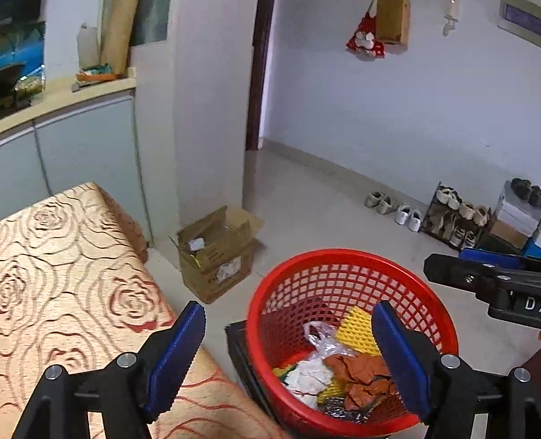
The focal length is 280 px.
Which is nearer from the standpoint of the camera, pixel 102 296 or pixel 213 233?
pixel 102 296

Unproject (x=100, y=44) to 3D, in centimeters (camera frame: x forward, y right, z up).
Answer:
(91.5, -81.1, 83.5)

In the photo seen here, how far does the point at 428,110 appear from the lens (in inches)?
55.75

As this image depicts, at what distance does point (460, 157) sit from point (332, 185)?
0.915 meters

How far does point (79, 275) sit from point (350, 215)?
5.102ft

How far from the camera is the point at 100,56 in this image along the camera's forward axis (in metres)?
0.920

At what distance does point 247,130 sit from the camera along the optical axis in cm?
223.0

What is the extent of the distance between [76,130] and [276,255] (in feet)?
3.262

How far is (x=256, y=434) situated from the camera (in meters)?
0.136

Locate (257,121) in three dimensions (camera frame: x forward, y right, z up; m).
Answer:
(2.254, -0.115, 0.833)

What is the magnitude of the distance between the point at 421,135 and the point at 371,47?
2.131 feet

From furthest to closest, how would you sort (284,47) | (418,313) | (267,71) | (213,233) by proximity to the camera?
(267,71), (284,47), (213,233), (418,313)

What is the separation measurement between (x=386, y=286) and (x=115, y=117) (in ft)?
3.173

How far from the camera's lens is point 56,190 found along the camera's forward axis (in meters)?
0.736

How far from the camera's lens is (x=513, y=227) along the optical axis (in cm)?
110.8

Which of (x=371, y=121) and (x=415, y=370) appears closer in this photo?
(x=415, y=370)

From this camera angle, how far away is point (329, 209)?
1.645 m

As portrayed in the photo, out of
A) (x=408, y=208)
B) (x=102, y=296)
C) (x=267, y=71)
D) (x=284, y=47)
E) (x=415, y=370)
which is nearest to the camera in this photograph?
(x=415, y=370)

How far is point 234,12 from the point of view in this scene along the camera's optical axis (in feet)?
2.240

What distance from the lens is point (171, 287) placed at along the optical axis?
3.464 feet

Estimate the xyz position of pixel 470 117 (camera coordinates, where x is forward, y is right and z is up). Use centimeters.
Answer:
(125.1, 117.4, 63.4)

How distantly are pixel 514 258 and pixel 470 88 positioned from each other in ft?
5.371

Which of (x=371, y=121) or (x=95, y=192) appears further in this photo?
(x=371, y=121)
